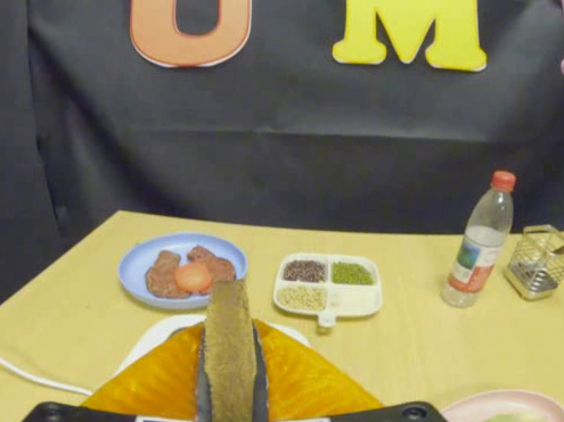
Query: distance from the white divided tray at (326, 286) to point (528, 59)?
Result: around 29.1 in
Query: How far away from the viewer does the bench at (416, 337) sit?
Result: around 17.8 in
Query: How far into the scene is point (250, 232), counting from the camera?
Result: around 28.4 in
Query: Which one's further back, point (528, 59) or the orange toaster at (302, 385)?
Result: point (528, 59)
Query: Find the depth of the white divided tray at (326, 286).
Result: around 21.4 in
Query: Estimate depth: the blue plate at (142, 263).
Result: around 22.1 in
Query: i need the depth for point (302, 232)
Result: around 28.5 in
